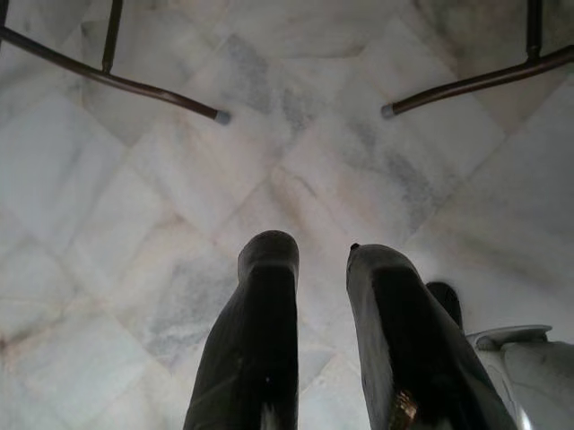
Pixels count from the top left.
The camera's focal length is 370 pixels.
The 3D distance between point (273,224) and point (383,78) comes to 35.2 centimetres.
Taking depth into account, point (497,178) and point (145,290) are 70.2 centimetres apart.
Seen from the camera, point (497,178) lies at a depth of 63.3 centimetres.
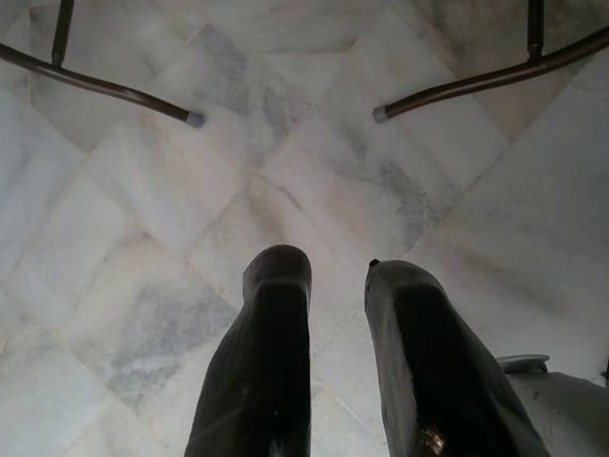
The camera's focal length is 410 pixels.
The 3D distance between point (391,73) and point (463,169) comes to 20.5 centimetres.
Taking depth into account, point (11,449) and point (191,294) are 42.6 centimetres apart.
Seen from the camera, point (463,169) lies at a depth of 66.0 centimetres.
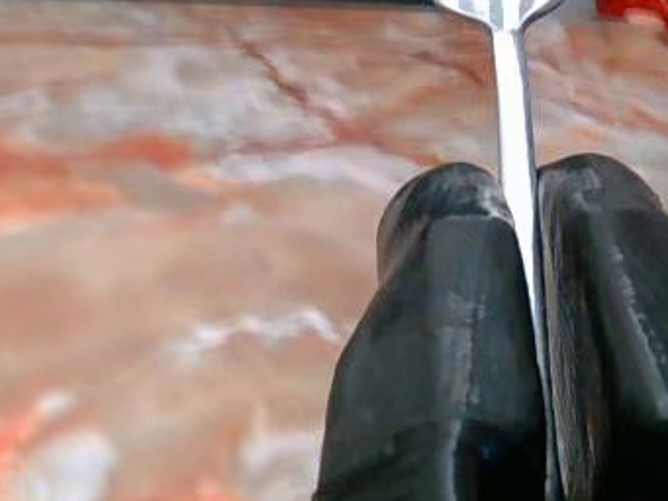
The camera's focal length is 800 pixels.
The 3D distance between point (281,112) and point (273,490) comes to 32.1 centimetres.
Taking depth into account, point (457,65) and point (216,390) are 41.9 centimetres apart.
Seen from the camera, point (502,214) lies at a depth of 8.4 centimetres.
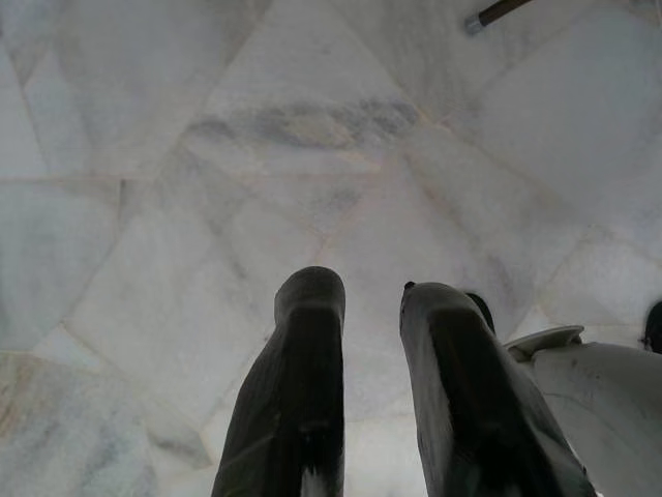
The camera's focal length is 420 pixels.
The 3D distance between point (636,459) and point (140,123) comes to 79.8 centimetres.
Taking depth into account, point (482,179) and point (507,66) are 18.1 centimetres apart.
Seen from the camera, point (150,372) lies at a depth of 71.3 centimetres.
